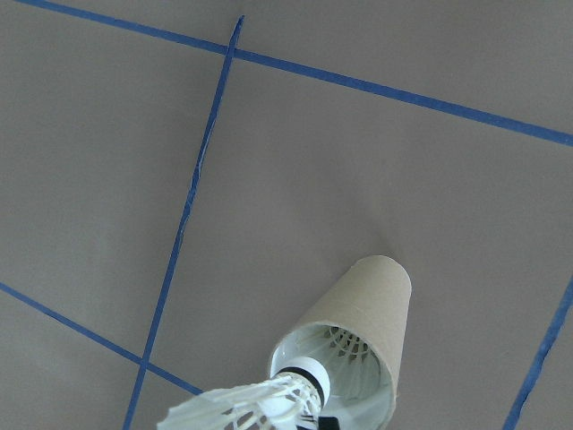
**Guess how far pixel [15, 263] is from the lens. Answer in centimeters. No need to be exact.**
57 centimeters

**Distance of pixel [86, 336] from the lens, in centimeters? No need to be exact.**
54 centimeters

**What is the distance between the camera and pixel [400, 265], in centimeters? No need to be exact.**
40 centimeters

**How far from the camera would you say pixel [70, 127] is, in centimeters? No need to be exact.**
53 centimeters

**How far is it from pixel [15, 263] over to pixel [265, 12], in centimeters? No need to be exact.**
46 centimeters

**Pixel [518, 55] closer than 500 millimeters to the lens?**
yes

